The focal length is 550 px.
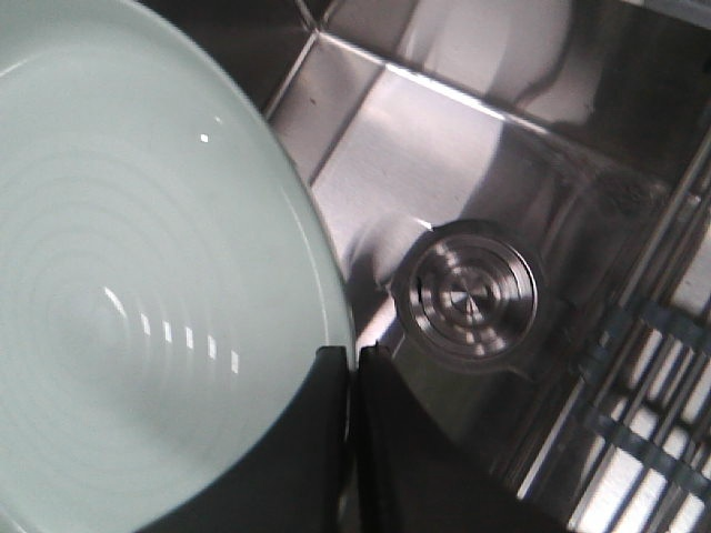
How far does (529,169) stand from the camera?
50.0 cm

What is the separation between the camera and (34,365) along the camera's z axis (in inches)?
6.91

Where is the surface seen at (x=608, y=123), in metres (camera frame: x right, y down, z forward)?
(0.195, -0.098, 0.432)

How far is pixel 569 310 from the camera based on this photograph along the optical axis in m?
0.467

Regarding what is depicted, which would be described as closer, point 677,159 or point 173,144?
point 173,144

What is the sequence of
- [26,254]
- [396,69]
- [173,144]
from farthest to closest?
[396,69], [26,254], [173,144]

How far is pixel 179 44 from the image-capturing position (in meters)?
0.135

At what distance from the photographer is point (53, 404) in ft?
0.572

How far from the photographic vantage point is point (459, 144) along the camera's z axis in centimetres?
52.7

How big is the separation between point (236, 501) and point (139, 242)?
0.369ft

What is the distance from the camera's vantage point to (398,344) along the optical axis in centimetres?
51.5

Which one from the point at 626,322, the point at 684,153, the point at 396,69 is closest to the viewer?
the point at 626,322

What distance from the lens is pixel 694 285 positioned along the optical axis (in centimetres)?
33.9

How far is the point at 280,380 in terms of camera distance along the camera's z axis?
0.483 feet

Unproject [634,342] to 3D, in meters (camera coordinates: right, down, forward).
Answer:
(0.169, 0.056, 0.339)

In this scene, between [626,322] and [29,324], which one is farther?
[626,322]

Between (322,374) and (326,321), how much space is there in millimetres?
31

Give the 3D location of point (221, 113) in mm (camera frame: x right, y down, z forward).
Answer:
(-34, -34, 140)

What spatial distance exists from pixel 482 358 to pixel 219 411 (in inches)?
14.38

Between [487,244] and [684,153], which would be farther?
[487,244]

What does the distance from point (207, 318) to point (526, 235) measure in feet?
1.278

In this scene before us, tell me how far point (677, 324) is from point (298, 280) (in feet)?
0.936

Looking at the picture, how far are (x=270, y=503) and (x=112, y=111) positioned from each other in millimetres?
126
